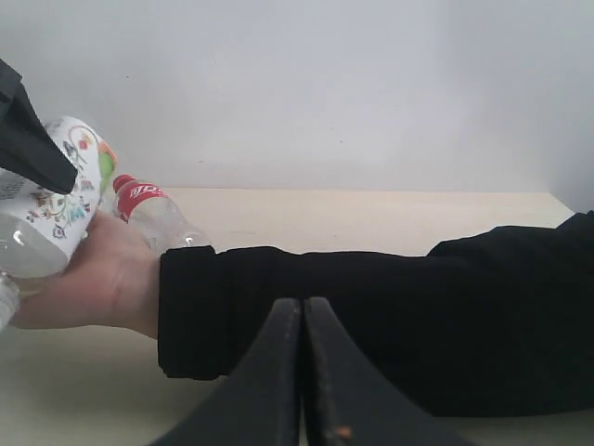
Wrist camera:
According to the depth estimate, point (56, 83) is 63 cm from the camera.
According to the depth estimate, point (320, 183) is 71 cm from the camera.
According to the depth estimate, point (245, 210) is 65 cm from the camera.
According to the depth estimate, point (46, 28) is 59 cm from the camera.
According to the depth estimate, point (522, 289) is 26 cm from the camera.
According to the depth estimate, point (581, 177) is 71 cm from the camera.
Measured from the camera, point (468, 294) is 26 cm away.
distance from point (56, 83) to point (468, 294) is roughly 60 cm
